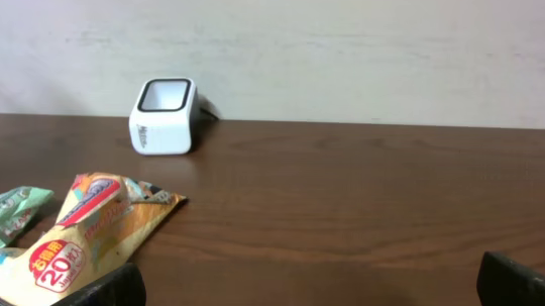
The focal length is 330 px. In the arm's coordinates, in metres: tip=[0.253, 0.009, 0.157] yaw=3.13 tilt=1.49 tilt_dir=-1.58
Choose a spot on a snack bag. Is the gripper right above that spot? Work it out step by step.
Snack bag: at (115, 206)
Where the gripper would land: below the image
Error right in the image ≈ -0.179 m
Error up in the image ≈ 0.184 m
Image right, in the arm's axes = (cos(yaw), sin(yaw)) = (cos(3.13), sin(3.13)) = (-1.000, 0.012)
Image up, in the arm's axes = (-sin(yaw), cos(yaw)) = (-0.012, -1.000)
Move = error right × image right + error up × image up = -0.179 × (-1.000, 0.012) + 0.184 × (-0.012, -1.000) = (0.177, -0.186) m
Goal = tip + move = (0.253, 0.009) + (0.177, -0.186) = (0.430, -0.177) m
Length of the move = √(0.177² + (-0.186)²) = 0.257 m
Lined up (within 0.02 m)? 0.257 ≥ 0.02, so no
